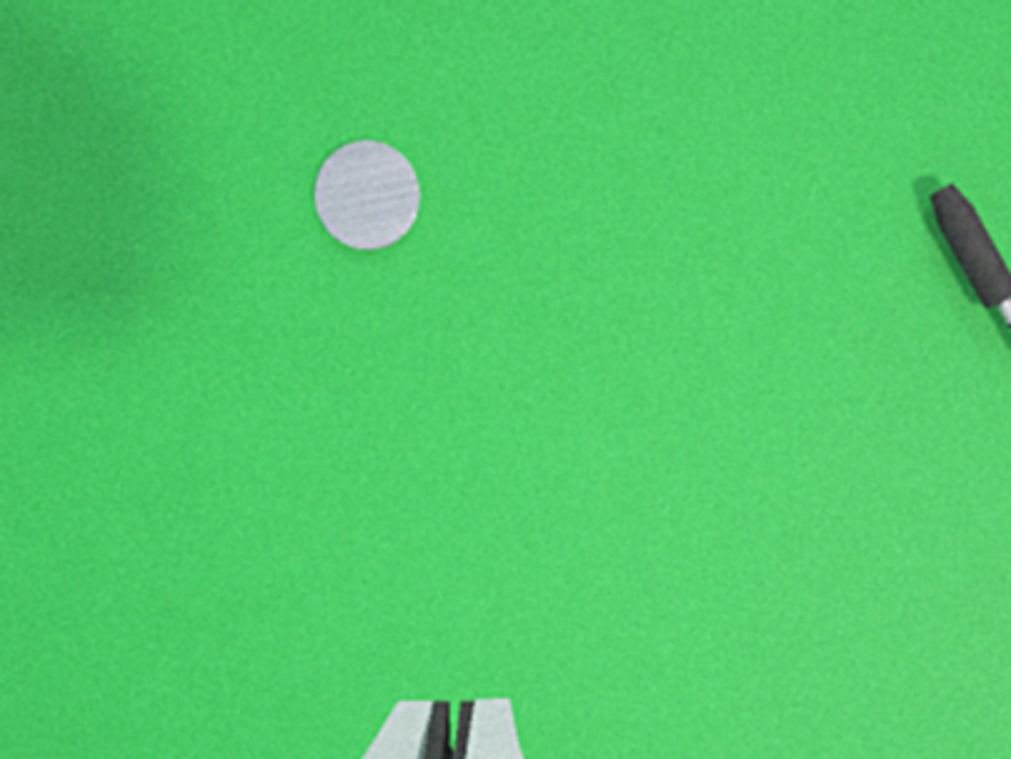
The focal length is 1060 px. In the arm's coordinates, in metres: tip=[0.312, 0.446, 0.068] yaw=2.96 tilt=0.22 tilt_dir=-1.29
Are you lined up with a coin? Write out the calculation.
Coin: at (366, 194)
Spot straight below the gripper: (552, 541)
Error right in the picture ≈ -0.042 m
Error up in the picture ≈ 0.084 m
Picture right, in the arm's axes = (cos(yaw), sin(yaw)) = (cos(2.96), sin(2.96)) = (-0.984, 0.181)
Picture up, in the arm's axes = (-sin(yaw), cos(yaw)) = (-0.181, -0.984)
Move = error right × picture right + error up × picture up = -0.042 × (-0.984, 0.181) + 0.084 × (-0.181, -0.984) = (0.026, -0.090) m
Goal = tip + move = (0.312, 0.446) + (0.026, -0.090) = (0.338, 0.356) m
Length of the move = √(0.026² + (-0.090)²) = 0.094 m
Lined up (within 0.02 m)? 0.094 ≥ 0.02, so no
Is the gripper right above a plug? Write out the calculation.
Plug: at (979, 261)
Spot straight below the gripper: (552, 541)
Error right in the picture ≈ 0.096 m
Error up in the picture ≈ 0.063 m
Picture right, in the arm's axes = (cos(yaw), sin(yaw)) = (cos(2.96), sin(2.96)) = (-0.984, 0.181)
Picture up, in the arm's axes = (-sin(yaw), cos(yaw)) = (-0.181, -0.984)
Move = error right × picture right + error up × picture up = 0.096 × (-0.984, 0.181) + 0.063 × (-0.181, -0.984) = (-0.106, -0.045) m
Goal = tip + move = (0.312, 0.446) + (-0.106, -0.045) = (0.206, 0.401) m
Length of the move = √((-0.106)² + (-0.045)²) = 0.115 m
Lined up (within 0.02 m)? 0.115 ≥ 0.02, so no
